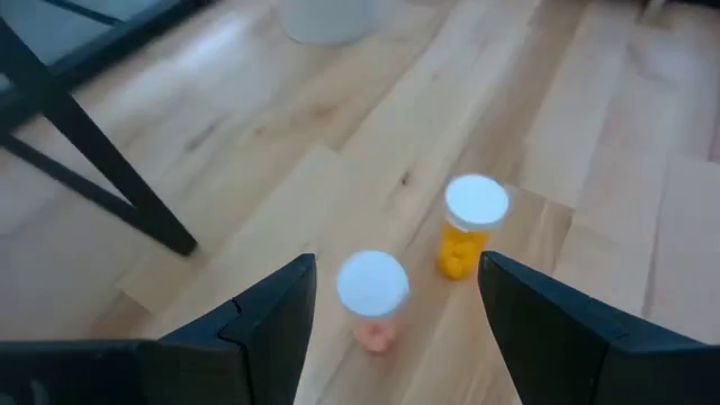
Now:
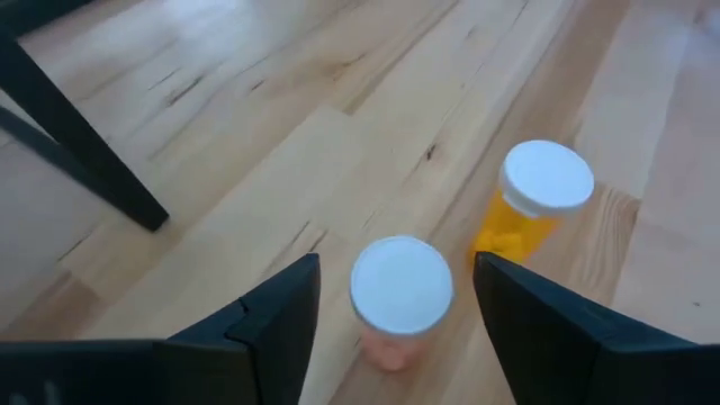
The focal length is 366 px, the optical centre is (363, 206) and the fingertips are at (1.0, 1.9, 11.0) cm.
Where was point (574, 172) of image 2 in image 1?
[493, 198]
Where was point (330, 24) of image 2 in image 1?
[319, 74]
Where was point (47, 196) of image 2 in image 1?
[102, 233]
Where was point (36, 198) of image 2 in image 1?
[93, 236]
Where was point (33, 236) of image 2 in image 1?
[93, 266]
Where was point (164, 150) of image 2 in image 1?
[190, 188]
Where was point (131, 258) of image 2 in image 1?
[170, 279]
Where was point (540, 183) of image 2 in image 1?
[469, 208]
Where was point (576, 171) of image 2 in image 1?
[495, 197]
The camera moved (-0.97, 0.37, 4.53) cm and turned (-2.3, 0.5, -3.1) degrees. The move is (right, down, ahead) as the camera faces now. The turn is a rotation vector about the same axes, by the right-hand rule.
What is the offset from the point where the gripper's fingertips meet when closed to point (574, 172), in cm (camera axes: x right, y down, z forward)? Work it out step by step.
In image 1: (493, 198)
Lens distortion: small
With the camera's turn undone = (493, 198) rotated by (2.3, -0.5, 3.1) degrees = (490, 190)
Parallax in x = 490 − 574 = -84 px
Pixels from centre = 490 − 363 = 127 px
Depth = (focal length × move right − pixels from centre × move ahead) / parallax = (366 × (-0.97) − 127 × 4.53) / (-84) = (-355.02 − 575.31) / (-84) = -930.33 / (-84) = 11.1 cm
Right of the camera = (x − centre x) × depth / focal length = (574 − 363) × 11.1 / 366 = 6.4 cm
Down from the camera = (y − centre y) × depth / focal length = (172 − 206) × 11.1 / 366 = -1.0 cm
From the fingertips = (right, down, depth) − fingertips = (6.4, -1.0, 11.1) − (1.0, 1.9, 11.0) = (5.4, -2.9, 0.1) cm
Is that point where the fingertips would close? no
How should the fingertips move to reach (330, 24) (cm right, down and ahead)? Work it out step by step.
In image 1: (319, 74)
Lens distortion: small
With the camera's turn undone = (319, 74) rotated by (2.3, -0.5, 3.1) degrees = (323, 55)
Parallax in y = 55 − 24 = 31 px
Pixels from centre = 55 − 206 = -151 px
Depth = (focal length × move down − pixels from centre × move ahead) / parallax = (366 × 0.37 − (-151) × 4.53) / 31 = (135.42 − (-684.03)) / 31 = 819.45 / 31 = 26.4 cm
Right of the camera = (x − centre x) × depth / focal length = (330 − 363) × 26.4 / 366 = -2.4 cm
Down from the camera = (y − centre y) × depth / focal length = (24 − 206) × 26.4 / 366 = -13.1 cm
From the fingertips = (right, down, depth) − fingertips = (-2.4, -13.1, 26.4) − (1.0, 1.9, 11.0) = (-3.4, -15.0, 15.4) cm
Is that point where the fingertips would close? no
